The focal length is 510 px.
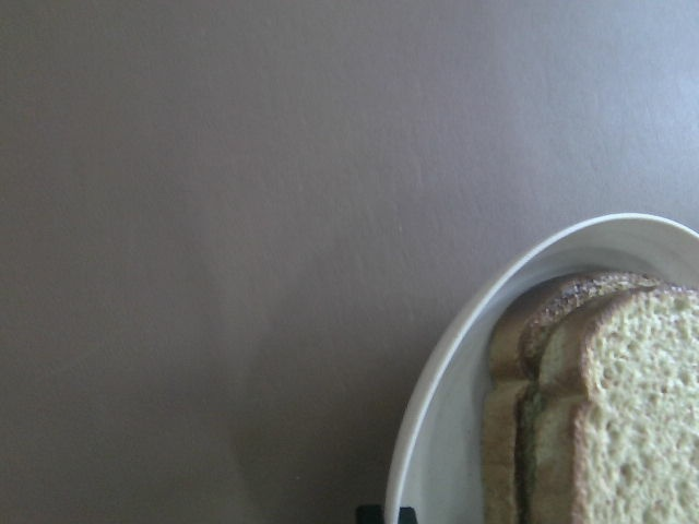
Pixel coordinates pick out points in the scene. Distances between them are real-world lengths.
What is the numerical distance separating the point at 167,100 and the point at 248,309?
0.236 feet

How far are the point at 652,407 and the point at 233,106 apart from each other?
6.48 inches

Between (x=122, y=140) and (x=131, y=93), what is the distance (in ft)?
0.051

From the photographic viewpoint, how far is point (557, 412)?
5.98 inches

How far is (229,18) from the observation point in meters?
0.173

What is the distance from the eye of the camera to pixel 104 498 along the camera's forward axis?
147 millimetres

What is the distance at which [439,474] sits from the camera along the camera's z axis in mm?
160

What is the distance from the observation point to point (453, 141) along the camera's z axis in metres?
0.199

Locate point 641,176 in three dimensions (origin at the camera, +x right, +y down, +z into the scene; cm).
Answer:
(13.4, -4.1, 23.2)

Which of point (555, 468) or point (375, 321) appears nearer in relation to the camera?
point (555, 468)

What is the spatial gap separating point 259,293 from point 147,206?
4.4cm

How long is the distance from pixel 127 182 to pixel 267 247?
4.7cm

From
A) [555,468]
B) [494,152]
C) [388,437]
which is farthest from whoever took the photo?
[494,152]

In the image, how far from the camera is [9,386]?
0.142m

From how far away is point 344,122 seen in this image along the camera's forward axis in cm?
18.4

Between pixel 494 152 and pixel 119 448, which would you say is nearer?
pixel 119 448

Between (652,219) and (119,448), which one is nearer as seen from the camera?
(119,448)

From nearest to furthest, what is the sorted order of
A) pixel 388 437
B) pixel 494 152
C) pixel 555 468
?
pixel 555 468
pixel 388 437
pixel 494 152

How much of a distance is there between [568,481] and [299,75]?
0.509 feet

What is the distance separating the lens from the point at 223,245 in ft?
0.541

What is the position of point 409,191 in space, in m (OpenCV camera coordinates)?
(0.022, -0.027, 0.190)

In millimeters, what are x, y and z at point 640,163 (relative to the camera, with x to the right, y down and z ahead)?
(133, -47, 233)

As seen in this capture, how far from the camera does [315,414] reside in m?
0.170
